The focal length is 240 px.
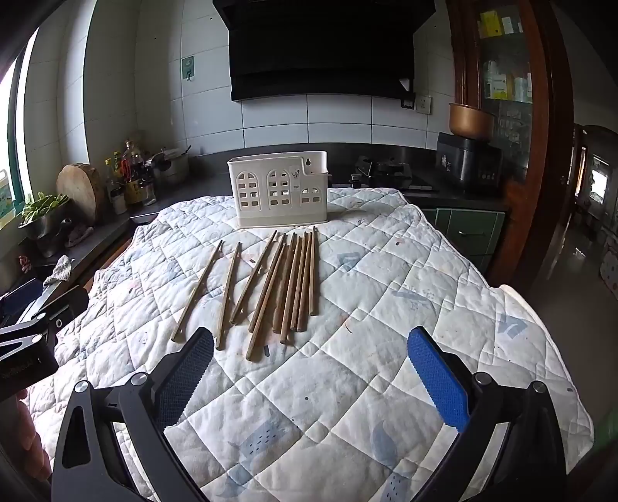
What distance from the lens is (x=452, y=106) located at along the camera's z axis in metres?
0.71

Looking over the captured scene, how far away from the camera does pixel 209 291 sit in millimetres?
313

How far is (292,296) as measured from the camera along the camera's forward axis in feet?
0.98

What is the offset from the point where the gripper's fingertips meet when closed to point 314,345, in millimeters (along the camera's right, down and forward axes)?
(5, 50, 109)

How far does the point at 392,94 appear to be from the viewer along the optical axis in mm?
883

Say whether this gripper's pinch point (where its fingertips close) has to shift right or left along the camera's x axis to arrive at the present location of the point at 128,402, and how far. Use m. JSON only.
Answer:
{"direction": "left", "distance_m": 0.058}

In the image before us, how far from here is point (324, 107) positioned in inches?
38.93

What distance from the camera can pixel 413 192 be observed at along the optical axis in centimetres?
76.1

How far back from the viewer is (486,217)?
0.75 meters

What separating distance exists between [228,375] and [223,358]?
22 mm

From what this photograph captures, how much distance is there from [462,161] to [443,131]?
470 mm

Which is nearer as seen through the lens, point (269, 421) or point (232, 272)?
point (269, 421)

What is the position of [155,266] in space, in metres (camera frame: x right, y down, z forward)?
(-0.285, 0.006, 0.378)

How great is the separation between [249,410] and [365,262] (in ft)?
0.88

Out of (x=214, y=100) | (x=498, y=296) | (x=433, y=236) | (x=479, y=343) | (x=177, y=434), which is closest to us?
(x=177, y=434)

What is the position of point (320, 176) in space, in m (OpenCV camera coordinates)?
(0.024, -0.166, 0.435)

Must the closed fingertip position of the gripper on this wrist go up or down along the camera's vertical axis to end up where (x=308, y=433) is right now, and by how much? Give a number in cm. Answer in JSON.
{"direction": "down", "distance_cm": 10.1}

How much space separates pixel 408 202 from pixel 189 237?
554 mm

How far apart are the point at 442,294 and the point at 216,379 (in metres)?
0.30

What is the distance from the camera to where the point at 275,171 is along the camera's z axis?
16.38 inches

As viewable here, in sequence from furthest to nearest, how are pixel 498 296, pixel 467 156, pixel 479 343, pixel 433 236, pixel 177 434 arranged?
1. pixel 467 156
2. pixel 433 236
3. pixel 498 296
4. pixel 479 343
5. pixel 177 434

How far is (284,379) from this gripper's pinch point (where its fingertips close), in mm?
106

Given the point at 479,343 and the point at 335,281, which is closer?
the point at 479,343

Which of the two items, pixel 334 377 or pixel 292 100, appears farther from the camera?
pixel 292 100

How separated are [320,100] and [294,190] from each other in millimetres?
846

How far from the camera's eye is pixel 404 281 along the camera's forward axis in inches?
12.53

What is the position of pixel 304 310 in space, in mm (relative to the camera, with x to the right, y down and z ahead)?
(-4, 56, 280)
